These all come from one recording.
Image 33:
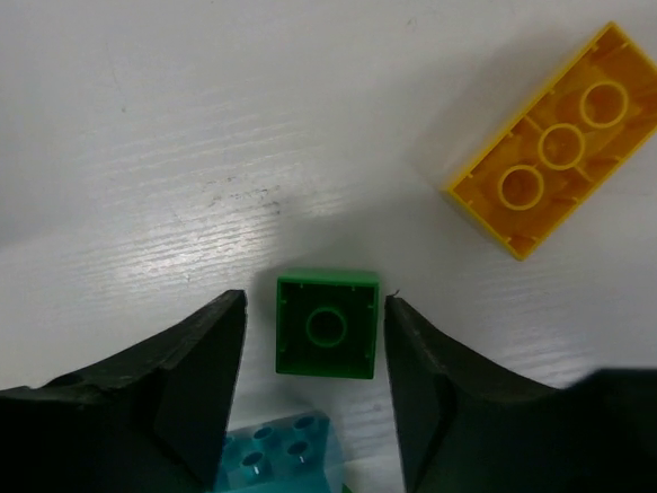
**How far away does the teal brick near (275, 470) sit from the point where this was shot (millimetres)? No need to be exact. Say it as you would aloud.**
One hundred forty-one millimetres

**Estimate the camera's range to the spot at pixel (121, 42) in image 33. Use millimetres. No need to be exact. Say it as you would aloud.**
One hundred fifty-four millimetres

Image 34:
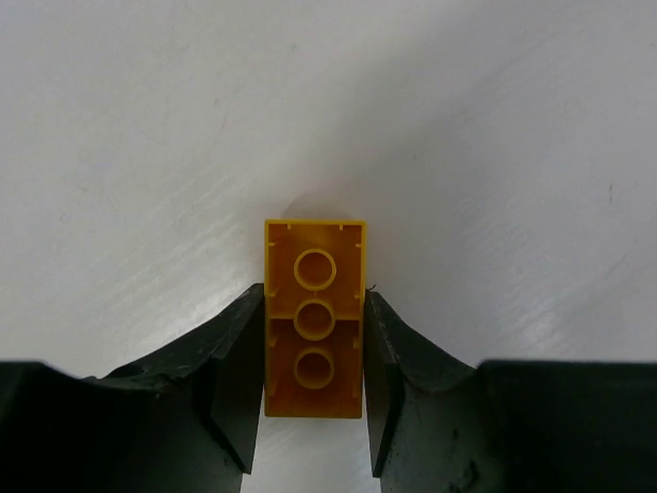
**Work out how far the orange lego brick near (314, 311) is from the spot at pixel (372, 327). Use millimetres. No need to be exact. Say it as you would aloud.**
Thirty-two millimetres

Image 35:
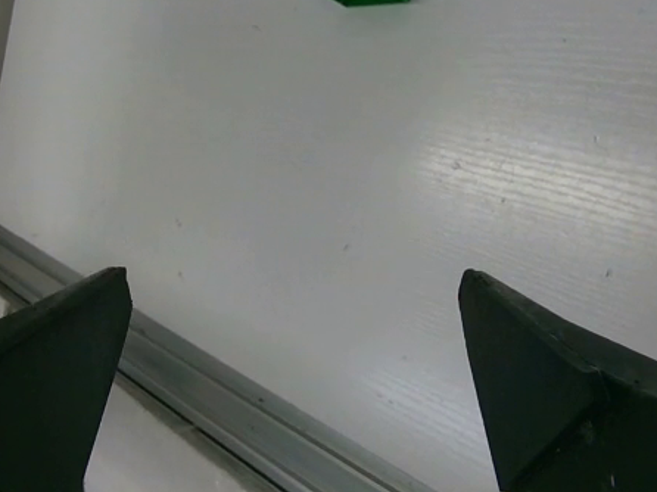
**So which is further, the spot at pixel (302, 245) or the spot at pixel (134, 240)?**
The spot at pixel (134, 240)

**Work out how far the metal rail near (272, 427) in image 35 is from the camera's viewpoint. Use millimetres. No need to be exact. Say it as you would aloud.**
Three hundred eighty-nine millimetres

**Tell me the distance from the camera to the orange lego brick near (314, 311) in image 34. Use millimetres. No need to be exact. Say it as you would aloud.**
One hundred thirty-six millimetres

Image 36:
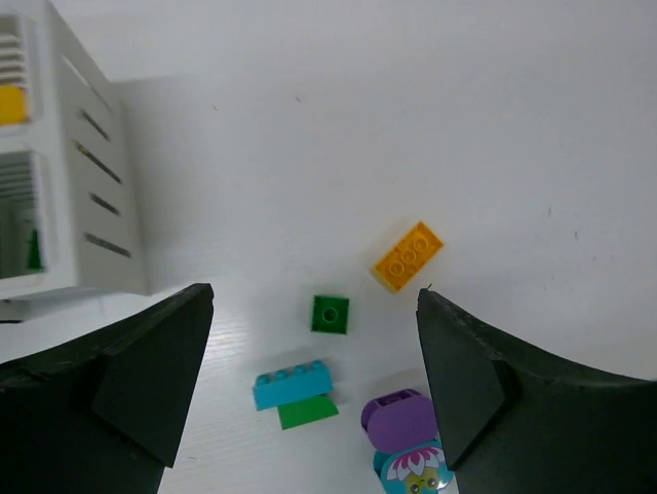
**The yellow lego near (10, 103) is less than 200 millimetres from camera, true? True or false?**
False

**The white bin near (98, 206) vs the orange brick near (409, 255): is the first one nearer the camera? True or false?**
True

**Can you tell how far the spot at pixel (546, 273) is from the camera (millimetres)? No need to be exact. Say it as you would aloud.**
Three hundred ninety-six millimetres

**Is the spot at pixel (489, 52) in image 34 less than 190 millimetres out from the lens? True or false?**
True

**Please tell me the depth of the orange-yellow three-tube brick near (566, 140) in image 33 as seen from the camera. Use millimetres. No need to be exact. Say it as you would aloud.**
One hundred twenty-eight millimetres

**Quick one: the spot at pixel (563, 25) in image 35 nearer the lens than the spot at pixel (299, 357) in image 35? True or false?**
True

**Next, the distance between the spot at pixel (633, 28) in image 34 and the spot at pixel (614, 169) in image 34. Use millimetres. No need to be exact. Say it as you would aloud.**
Forty-eight millimetres

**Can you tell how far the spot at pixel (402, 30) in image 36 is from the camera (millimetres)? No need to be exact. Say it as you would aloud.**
Four hundred twenty-two millimetres

